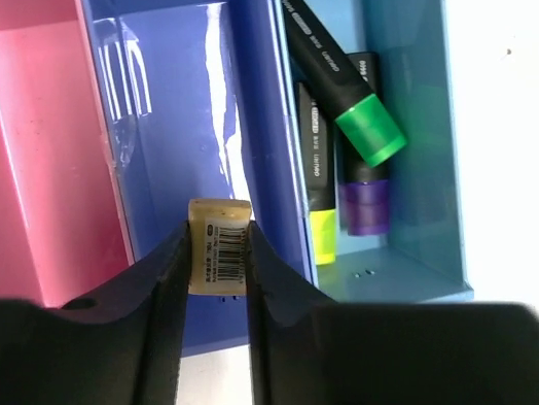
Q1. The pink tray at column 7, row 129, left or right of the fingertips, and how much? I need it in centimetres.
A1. My estimate is 12.1 centimetres left.

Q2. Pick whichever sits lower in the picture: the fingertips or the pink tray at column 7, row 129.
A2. The fingertips are lower in the picture.

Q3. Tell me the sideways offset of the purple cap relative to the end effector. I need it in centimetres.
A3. It comes to 8.0 centimetres right.

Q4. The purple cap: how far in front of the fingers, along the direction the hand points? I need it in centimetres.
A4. 5.9 centimetres in the pointing direction.

